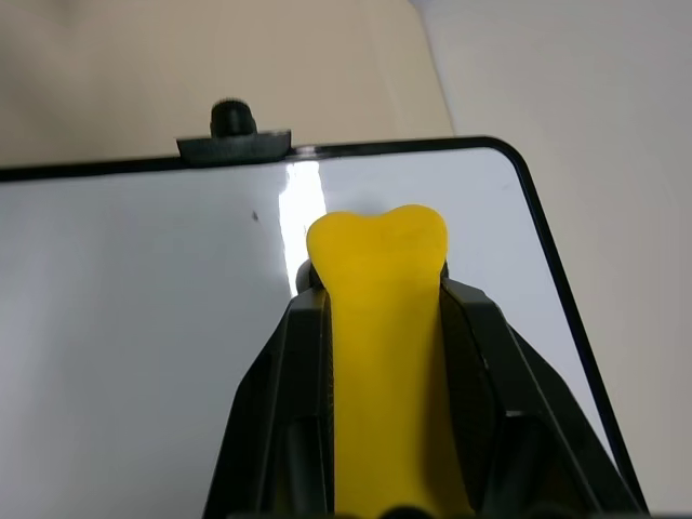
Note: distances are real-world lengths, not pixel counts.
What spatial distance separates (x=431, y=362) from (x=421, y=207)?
0.131 ft

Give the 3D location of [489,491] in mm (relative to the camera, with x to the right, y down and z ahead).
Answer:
(24, 38, 69)

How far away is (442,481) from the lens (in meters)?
0.082

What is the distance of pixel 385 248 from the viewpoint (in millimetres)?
98

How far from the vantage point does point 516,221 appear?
124 millimetres

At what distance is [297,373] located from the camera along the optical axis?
2.72 inches

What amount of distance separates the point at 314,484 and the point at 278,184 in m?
0.076

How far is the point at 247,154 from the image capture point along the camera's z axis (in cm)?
11.3

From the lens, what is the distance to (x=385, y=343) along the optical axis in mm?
89

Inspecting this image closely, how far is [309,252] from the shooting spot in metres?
0.100

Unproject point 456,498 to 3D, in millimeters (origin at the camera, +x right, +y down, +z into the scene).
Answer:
(22, 46, 81)

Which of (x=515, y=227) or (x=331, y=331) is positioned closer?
(x=331, y=331)

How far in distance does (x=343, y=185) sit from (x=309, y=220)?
0.047 feet

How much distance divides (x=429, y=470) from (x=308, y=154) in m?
0.084

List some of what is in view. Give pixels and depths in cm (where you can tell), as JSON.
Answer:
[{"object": "small black knob", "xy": [229, 116]}, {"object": "small oblong bright-yellow eraser", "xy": [381, 357], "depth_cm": 8.9}]

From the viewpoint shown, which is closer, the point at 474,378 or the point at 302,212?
the point at 474,378

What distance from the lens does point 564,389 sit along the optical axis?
6.7 centimetres
